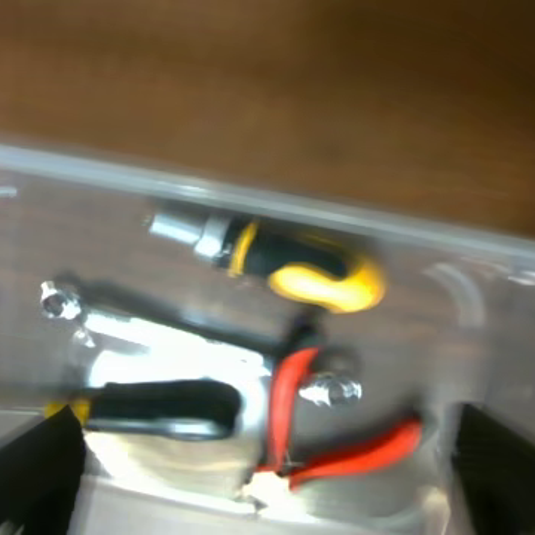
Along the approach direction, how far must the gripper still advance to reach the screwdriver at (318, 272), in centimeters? 12.6 cm
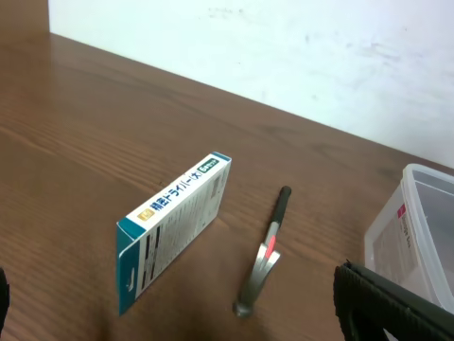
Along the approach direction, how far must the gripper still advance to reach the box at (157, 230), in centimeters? 10.9 cm
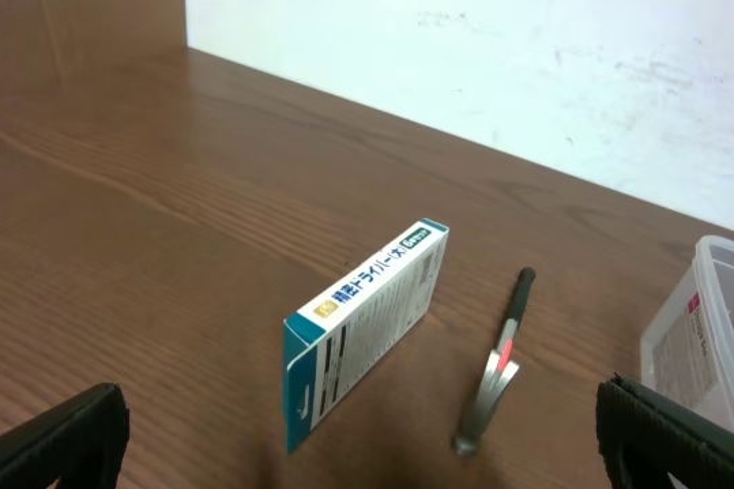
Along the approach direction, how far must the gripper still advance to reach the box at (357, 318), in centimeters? 11.9 cm
